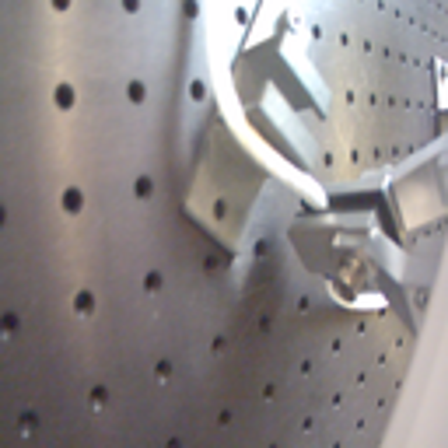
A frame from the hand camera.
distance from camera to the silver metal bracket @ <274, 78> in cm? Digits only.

12.5

